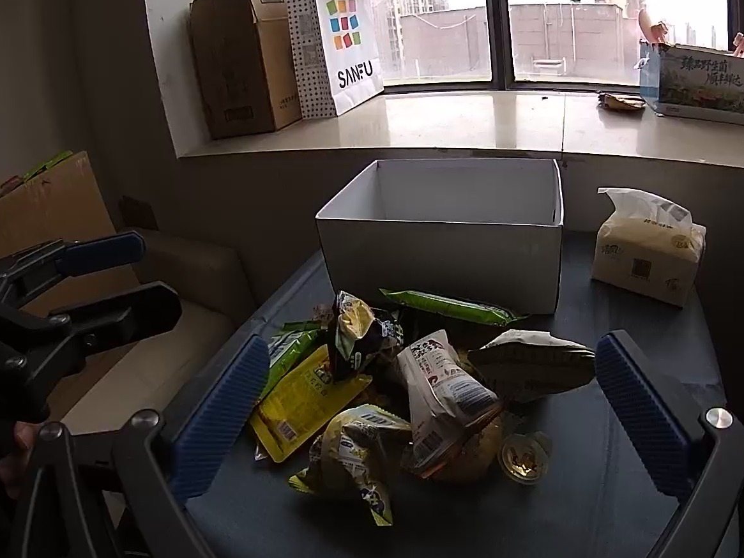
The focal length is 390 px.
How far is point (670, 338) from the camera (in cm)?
37.0
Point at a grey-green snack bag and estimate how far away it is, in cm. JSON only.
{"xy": [476, 312], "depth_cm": 36.9}
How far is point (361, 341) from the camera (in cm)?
34.0
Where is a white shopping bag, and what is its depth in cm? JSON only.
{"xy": [338, 70], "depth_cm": 94.9}
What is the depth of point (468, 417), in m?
0.23
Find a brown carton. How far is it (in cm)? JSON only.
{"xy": [238, 24], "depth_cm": 77.5}
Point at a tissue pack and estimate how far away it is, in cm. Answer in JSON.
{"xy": [650, 246], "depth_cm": 41.0}
